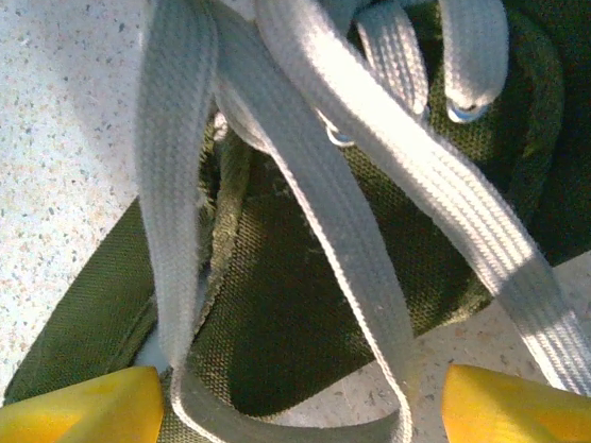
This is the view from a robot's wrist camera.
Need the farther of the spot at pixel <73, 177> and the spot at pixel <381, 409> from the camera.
The spot at pixel <73, 177>.
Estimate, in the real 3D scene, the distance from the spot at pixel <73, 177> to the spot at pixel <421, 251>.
6.8 in.
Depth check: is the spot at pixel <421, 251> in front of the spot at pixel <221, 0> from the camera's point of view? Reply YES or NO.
YES.
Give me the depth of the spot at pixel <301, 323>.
3.7 in.
